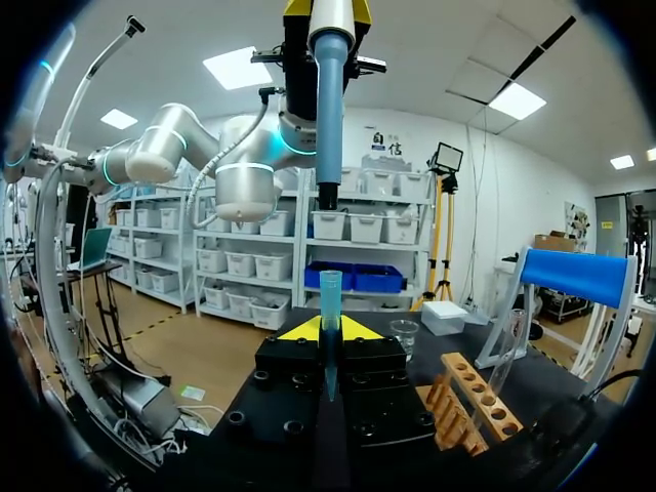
<question>what is distance of pixel column 482, row 144 to the camera
(Unit: metres) Return JSON.</question>
<answer>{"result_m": 2.25}</answer>
<question>Which has the larger distance to the camera, pixel column 360, row 130 or pixel column 234, row 330? Return JSON.</question>
<answer>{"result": "pixel column 360, row 130"}</answer>
<question>Determine the distance from pixel column 215, row 253 to pixel column 360, row 130. (Unit: metres) Return JSON.</question>
<answer>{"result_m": 2.13}</answer>
<question>Determine the distance from pixel column 493, row 305 to pixel column 482, row 144. (Unit: metres) Return JSON.</question>
<answer>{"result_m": 2.21}</answer>
<question>What distance separates pixel column 234, row 330 from pixel column 419, row 130 (metres)? Return JSON.</question>
<answer>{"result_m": 3.10}</answer>
<question>closer to camera: pixel column 164, row 237 or pixel column 215, row 253? Return JSON.</question>
<answer>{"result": "pixel column 215, row 253"}</answer>
<question>What's the distance to pixel column 419, row 130 from the camera position (metres)? Return JSON.</question>
<answer>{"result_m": 2.31}</answer>
<question>Compute the depth of pixel column 493, row 305 in camera coordinates. (Unit: metres) Return JSON.</question>
<answer>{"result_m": 2.21}</answer>
